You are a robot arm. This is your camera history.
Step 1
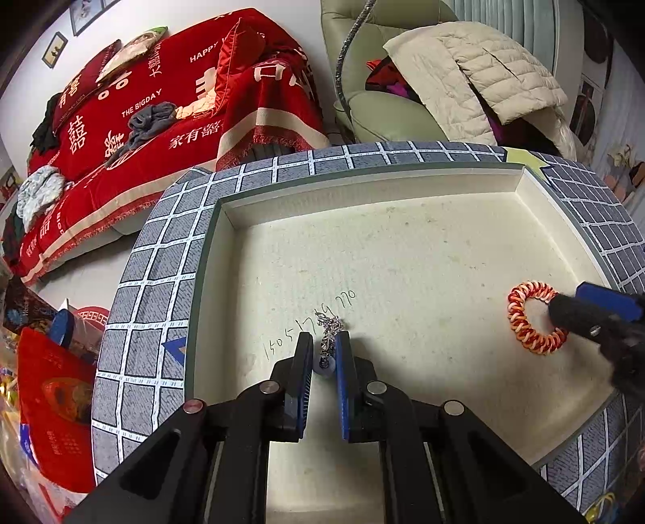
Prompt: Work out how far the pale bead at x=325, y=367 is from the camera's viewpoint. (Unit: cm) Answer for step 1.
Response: 12.3 cm

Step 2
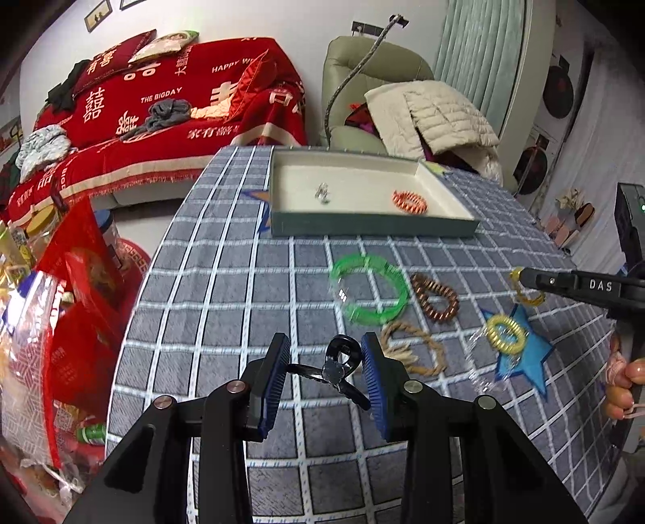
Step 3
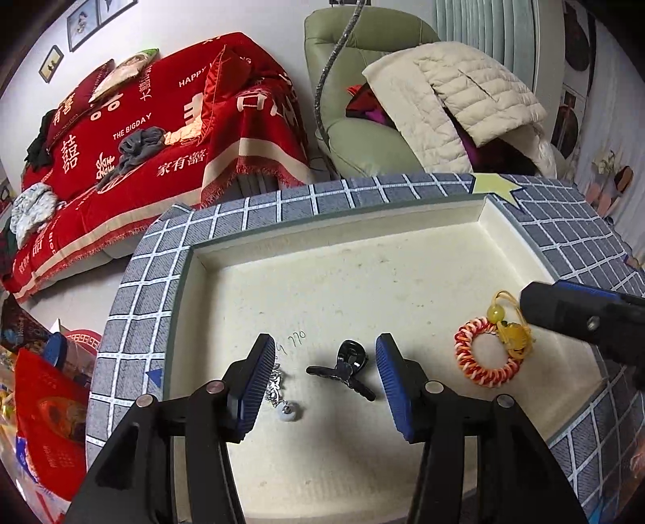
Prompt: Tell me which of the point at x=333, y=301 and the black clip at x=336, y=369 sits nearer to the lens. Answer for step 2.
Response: the black clip at x=336, y=369

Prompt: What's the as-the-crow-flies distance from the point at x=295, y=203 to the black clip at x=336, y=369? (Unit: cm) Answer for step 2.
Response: 26.0 cm

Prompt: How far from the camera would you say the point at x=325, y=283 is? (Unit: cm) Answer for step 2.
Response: 23.8 cm

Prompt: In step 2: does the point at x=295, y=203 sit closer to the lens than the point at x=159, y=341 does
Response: no

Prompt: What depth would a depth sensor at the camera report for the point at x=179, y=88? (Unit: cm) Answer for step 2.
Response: 101.1 cm

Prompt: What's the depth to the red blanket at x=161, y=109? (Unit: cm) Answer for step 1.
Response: 78.7 cm

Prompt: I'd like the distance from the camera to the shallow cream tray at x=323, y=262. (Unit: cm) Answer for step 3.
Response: 20.9 cm

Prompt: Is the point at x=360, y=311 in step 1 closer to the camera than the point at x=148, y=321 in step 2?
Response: yes

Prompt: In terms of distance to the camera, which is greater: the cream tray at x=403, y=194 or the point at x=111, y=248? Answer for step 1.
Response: the point at x=111, y=248

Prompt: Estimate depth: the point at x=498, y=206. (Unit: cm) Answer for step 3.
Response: 19.7 cm

